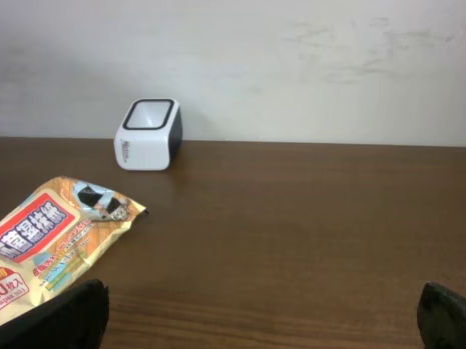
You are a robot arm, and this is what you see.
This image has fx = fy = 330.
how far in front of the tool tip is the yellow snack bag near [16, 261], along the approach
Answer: approx. 6.6 inches
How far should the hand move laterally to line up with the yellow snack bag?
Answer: left by 9.1 inches
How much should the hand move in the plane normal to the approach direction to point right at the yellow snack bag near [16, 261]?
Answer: left by 9.1 inches; down by 4.9 inches
